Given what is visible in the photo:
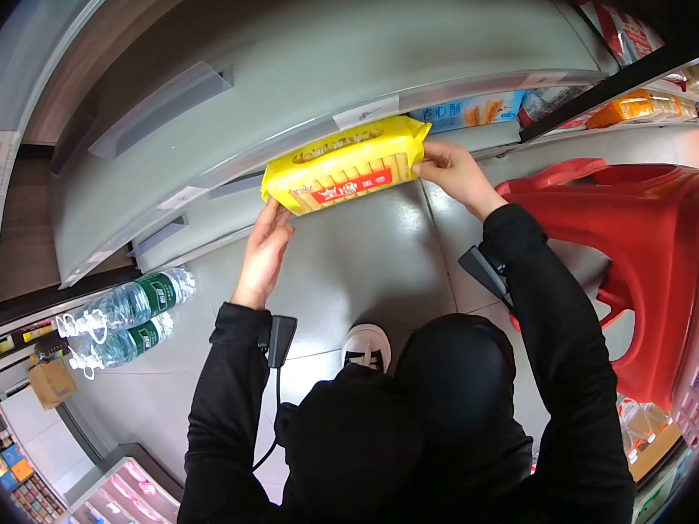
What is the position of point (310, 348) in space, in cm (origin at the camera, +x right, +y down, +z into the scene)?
(-9.4, 20.9, 62.1)

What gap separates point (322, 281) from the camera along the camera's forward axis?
0.588 metres

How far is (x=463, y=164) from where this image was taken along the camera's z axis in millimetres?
278

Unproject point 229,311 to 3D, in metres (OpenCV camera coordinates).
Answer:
(-0.143, 0.060, 0.295)

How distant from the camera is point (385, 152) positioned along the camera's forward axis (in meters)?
0.294

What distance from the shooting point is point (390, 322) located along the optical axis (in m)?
0.600

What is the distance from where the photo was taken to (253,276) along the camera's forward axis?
0.306 meters

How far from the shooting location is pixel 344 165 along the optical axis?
311mm

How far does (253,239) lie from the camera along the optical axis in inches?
12.53

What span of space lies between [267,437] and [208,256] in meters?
0.510

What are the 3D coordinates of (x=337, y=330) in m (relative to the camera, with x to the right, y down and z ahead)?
(-0.028, 0.160, 0.612)

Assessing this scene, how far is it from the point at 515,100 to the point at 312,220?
0.459 meters

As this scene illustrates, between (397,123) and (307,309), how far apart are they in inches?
17.34

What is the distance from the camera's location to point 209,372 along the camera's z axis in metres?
0.259

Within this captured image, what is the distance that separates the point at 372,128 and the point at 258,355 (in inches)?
12.53

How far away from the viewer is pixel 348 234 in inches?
22.36
